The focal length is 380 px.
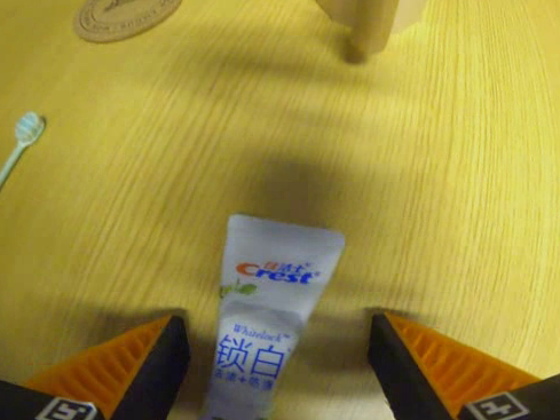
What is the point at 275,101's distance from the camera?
194 millimetres

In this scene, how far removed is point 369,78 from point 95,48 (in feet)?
0.635

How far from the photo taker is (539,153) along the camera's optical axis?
0.575ft

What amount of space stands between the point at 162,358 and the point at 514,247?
17.0 centimetres

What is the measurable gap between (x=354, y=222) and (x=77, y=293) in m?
0.143

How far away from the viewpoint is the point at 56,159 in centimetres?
18.8

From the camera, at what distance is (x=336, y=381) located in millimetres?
146

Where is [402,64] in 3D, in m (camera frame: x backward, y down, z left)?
(-0.199, -0.099, -0.076)

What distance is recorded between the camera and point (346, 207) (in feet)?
0.565

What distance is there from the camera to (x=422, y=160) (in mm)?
178

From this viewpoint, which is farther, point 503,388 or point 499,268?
point 499,268

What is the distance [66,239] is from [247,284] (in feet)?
0.332

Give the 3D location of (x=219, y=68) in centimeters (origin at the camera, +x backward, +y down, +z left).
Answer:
(-20.4, -9.7, 3.7)

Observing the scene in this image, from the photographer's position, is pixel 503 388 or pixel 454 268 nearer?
pixel 503 388

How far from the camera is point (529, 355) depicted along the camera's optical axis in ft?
0.463

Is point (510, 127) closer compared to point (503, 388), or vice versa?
point (503, 388)

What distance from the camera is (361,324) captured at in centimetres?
15.4

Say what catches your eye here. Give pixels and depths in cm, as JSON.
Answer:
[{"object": "round coaster", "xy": [128, 6], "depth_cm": 23.0}, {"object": "wooden table", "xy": [546, 200], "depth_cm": 16.6}, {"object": "toothpaste tube", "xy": [254, 361], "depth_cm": 14.0}]
